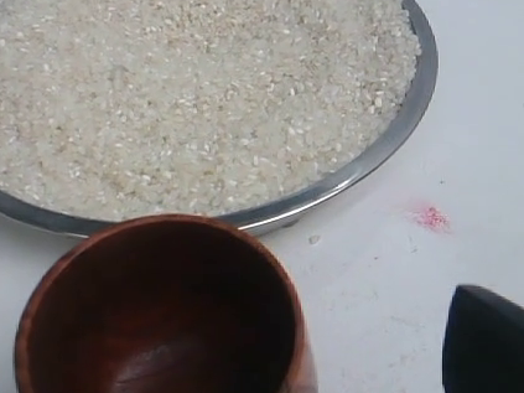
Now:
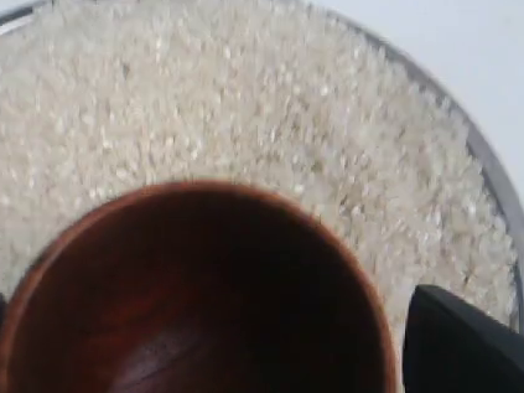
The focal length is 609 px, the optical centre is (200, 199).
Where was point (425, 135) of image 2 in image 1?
[375, 0]
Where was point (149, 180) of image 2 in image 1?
[186, 25]
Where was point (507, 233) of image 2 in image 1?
[417, 42]
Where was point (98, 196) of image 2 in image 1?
[151, 27]
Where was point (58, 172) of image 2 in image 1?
[128, 13]
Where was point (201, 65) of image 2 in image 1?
out of view
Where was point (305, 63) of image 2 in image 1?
out of view
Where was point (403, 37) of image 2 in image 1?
out of view
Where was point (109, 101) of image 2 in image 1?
out of view
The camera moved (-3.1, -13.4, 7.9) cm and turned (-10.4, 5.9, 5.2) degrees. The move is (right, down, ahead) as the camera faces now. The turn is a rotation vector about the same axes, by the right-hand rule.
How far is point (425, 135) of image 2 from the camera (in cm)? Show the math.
Same point in image 1: (375, 0)
Lens distortion: small
Corrected for the turn = (375, 0) rotated by (10.4, -5.9, -5.2) degrees = (295, -139)
Parallax in y = -139 - 135 = -274 px
Pixels from centre = -139 - 199 = -338 px
Depth = (focal length * move down - pixels from centre * move ahead) / parallax = (609 * (-13.4) - (-338) * 7.9) / (-274) = (-8160.6 - (-2670.2)) / (-274) = -5490.4 / (-274) = 20.0 cm
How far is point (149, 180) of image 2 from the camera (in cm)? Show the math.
Same point in image 1: (186, 25)
Lens distortion: small
Corrected for the turn = (186, 25) rotated by (10.4, -5.9, -5.2) degrees = (97, -100)
Parallax in y = -100 - 180 = -280 px
Pixels from centre = -100 - 199 = -299 px
Depth = (focal length * move down - pixels from centre * move ahead) / parallax = (609 * (-13.4) - (-299) * 7.9) / (-280) = (-8160.6 - (-2362.1)) / (-280) = -5798.5 / (-280) = 20.7 cm
